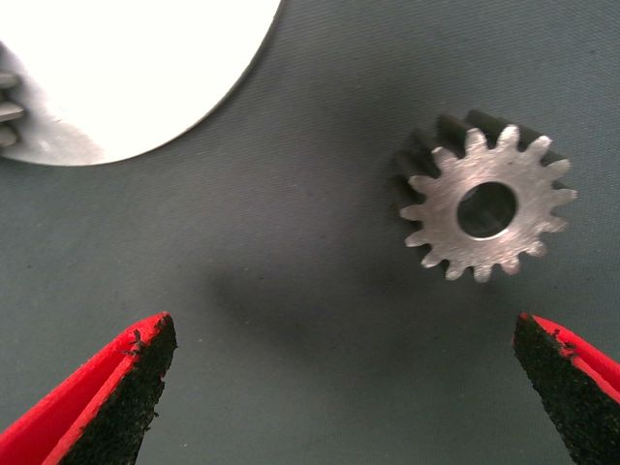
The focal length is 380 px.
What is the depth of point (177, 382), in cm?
15.4
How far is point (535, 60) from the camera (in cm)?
10.0
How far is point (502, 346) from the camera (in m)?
0.142
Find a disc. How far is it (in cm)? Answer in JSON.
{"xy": [119, 77], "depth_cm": 9.8}
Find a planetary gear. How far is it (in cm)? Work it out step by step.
Location: (485, 196)
Opposite edges: (400, 208), (558, 183)
Size in the image = sqrt((558 - 400)^2 + (208 - 183)^2) = 160 px
True size: about 4.2 cm
Distance from the camera = focal length * true size / size in the image = 380 * 4.2 / 160 = 10.0 cm
